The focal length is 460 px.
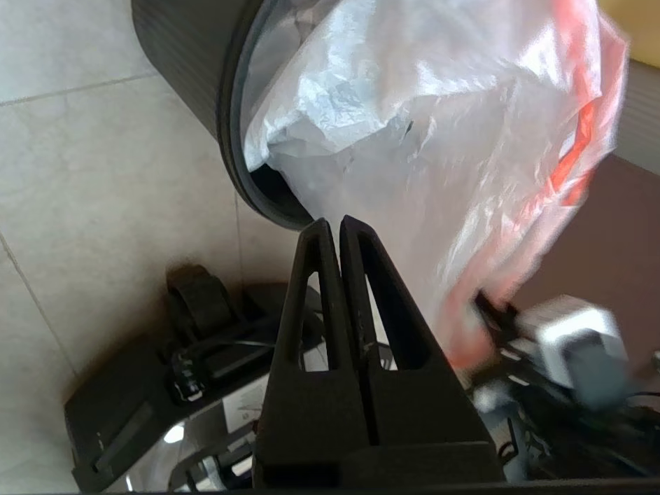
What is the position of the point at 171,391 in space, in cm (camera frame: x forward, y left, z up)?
(52.5, 19.1, -17.1)

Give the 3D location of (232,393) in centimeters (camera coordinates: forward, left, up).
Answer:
(52.4, 11.7, -17.2)

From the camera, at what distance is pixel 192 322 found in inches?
24.30

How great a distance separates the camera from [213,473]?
0.586 meters

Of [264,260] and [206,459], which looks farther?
[264,260]

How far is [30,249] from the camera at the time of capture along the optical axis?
0.536 m

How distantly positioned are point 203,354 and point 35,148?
29.7 cm

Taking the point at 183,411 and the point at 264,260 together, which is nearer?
the point at 183,411

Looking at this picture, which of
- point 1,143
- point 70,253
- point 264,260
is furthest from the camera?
point 264,260

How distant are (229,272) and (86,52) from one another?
1.351 feet

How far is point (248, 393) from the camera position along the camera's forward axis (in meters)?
0.541

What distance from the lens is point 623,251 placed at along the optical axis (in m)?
1.090

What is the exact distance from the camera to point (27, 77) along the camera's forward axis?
43.1cm

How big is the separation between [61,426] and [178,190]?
0.474 metres

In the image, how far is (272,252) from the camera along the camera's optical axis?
2.673ft

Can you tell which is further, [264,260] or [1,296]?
[264,260]

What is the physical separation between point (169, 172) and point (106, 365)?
1.018 ft

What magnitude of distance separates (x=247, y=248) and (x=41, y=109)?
14.96 inches

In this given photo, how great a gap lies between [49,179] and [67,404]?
0.363 meters

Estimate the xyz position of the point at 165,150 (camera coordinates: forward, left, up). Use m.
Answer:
(0.570, 0.213, 0.125)

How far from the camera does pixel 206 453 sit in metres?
0.561

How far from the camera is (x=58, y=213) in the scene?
532 mm

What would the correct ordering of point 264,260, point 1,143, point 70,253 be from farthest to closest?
1. point 264,260
2. point 70,253
3. point 1,143
